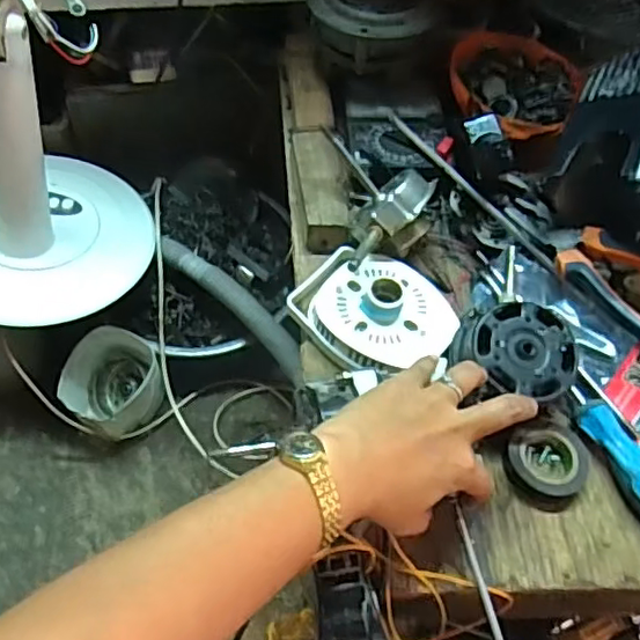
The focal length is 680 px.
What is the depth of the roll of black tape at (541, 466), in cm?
50.9
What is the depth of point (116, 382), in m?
0.823
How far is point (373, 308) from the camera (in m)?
0.546
